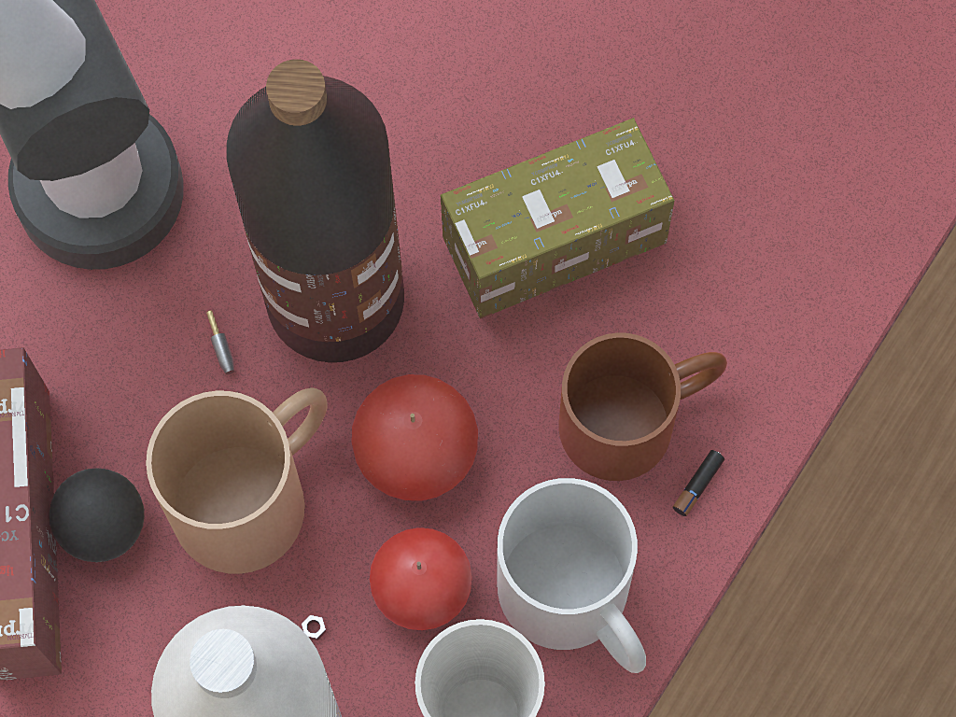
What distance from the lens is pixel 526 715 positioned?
1.347m

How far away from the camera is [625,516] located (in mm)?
1343

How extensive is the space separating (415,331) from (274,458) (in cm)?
12.1

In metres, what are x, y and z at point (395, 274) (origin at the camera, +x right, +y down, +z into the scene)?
(-0.050, -0.051, 1.413)

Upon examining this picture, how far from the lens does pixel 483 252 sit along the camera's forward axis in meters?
1.423

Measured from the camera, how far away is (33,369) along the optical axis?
1418 mm

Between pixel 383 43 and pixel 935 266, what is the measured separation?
0.878 meters

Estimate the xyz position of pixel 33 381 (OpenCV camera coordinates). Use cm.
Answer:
(-26.8, 1.4, 141.4)

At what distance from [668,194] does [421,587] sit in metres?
0.284

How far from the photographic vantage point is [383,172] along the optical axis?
126.6 centimetres

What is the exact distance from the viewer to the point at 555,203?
1.433 m

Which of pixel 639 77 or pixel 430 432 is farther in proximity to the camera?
pixel 639 77

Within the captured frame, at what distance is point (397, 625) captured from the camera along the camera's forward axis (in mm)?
1424

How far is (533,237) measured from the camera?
1.426 m

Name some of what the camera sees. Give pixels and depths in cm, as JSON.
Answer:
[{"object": "battery", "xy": [698, 483], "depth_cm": 144.0}, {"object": "ball", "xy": [96, 514], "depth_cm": 139.0}]

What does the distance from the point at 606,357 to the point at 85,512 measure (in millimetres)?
326

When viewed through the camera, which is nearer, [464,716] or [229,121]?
[464,716]
